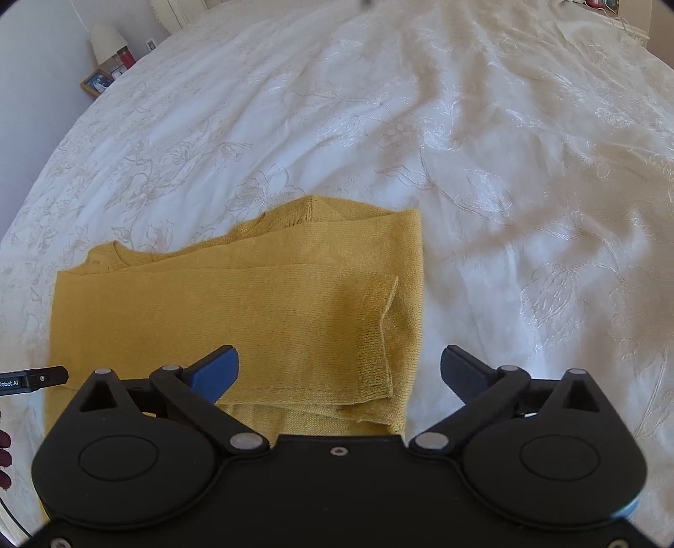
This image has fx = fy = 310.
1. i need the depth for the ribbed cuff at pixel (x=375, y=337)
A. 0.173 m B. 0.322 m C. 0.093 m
A
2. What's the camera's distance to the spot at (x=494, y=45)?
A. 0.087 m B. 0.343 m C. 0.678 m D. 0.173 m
B
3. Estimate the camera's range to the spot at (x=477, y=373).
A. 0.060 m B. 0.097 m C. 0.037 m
B
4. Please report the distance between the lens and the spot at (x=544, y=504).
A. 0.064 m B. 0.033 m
B
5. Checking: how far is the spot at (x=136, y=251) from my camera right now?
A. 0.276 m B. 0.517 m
A
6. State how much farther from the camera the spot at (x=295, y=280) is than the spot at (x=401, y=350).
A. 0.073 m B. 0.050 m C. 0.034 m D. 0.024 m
C
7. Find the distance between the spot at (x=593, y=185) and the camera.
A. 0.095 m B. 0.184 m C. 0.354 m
B
